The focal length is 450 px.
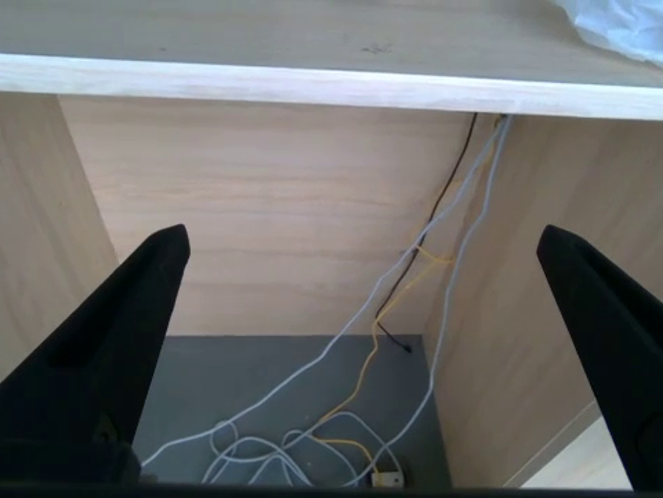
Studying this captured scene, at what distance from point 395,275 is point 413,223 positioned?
156mm

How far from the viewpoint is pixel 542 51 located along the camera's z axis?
10.08 inches

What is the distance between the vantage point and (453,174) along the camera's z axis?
83.2 cm

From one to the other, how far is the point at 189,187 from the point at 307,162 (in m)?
0.22

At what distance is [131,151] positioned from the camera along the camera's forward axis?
30.35 inches

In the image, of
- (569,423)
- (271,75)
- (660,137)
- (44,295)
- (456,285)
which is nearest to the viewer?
(271,75)

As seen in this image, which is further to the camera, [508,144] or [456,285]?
[456,285]

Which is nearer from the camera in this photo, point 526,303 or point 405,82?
point 405,82

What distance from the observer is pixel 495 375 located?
79.6 centimetres

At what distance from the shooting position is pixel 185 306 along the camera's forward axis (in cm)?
108.5

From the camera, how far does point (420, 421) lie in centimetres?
104.2

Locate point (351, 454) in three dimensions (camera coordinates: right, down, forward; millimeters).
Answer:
(44, 449, 990)

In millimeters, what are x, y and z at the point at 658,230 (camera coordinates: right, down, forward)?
(331, -19, 462)

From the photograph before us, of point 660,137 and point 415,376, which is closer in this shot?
point 660,137

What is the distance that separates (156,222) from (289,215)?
0.26m

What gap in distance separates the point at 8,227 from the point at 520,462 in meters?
0.81

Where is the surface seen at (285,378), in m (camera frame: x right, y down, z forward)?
(-0.111, 0.312, 1.093)

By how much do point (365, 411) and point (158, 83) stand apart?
0.96m

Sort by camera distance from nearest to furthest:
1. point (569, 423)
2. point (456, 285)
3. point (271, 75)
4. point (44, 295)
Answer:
point (271, 75) < point (569, 423) < point (44, 295) < point (456, 285)

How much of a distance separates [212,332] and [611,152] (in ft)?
3.09

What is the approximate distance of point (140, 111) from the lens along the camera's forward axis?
72.4cm

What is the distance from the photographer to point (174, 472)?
0.96 metres

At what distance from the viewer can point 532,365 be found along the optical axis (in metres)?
0.68
